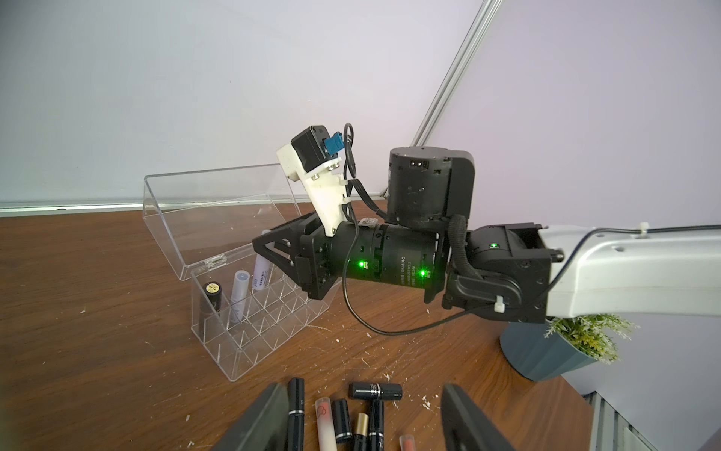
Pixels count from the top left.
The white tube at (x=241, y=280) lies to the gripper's left.
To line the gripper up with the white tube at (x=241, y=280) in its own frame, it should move 14.8 cm to the left and 9.1 cm down.
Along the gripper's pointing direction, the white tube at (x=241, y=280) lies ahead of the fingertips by 20.0 cm.
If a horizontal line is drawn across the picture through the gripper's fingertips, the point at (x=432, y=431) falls below it.
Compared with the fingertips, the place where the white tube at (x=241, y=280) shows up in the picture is higher.
